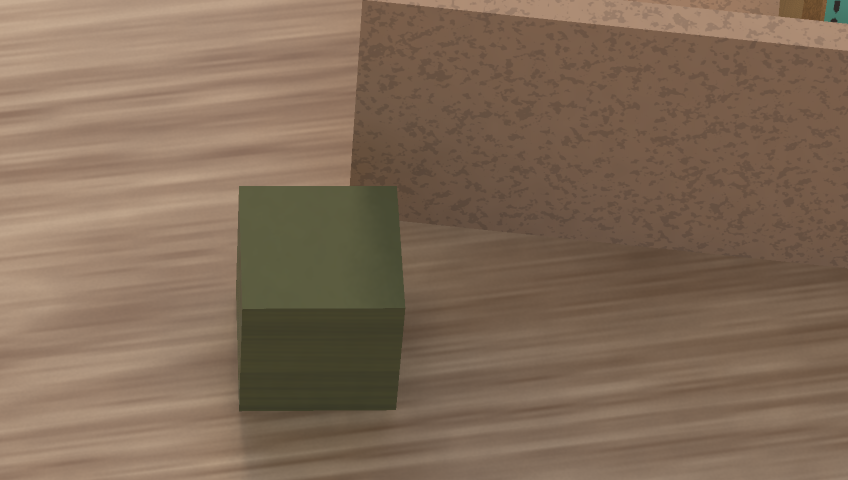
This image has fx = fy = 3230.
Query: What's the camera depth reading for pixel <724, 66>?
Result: 29.4 inches
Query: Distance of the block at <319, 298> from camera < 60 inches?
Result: yep
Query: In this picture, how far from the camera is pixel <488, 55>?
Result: 29.5 inches
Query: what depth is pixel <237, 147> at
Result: 31.9 inches
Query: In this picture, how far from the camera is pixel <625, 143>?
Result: 30.3 inches
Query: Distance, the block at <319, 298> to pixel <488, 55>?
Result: 2.8 inches
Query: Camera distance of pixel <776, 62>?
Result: 29.3 inches
